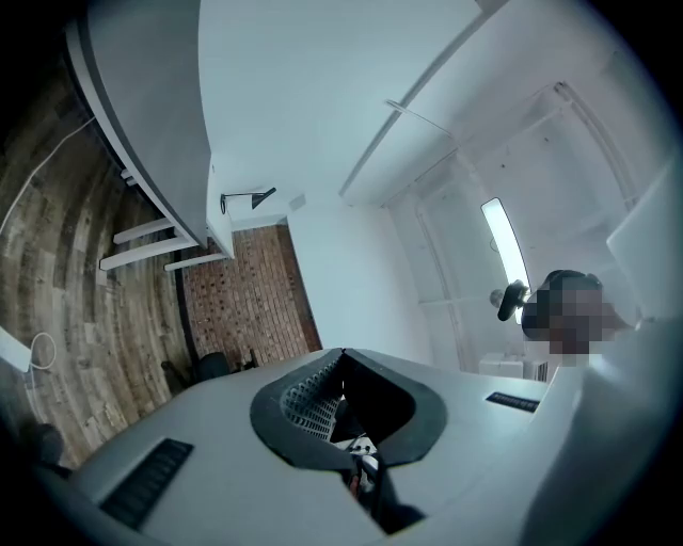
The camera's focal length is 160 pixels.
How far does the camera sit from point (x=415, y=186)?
Approximately 2.0 metres
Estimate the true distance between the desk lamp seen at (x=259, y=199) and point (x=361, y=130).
Approximately 1.0 metres
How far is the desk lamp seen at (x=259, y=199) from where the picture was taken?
Approximately 1.2 metres
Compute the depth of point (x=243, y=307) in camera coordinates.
Approximately 1.5 metres
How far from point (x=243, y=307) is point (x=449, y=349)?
Approximately 2.7 metres
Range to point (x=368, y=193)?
Approximately 2.0 metres
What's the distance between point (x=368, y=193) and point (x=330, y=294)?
Approximately 1.4 metres
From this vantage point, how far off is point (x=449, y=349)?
Approximately 1.9 metres
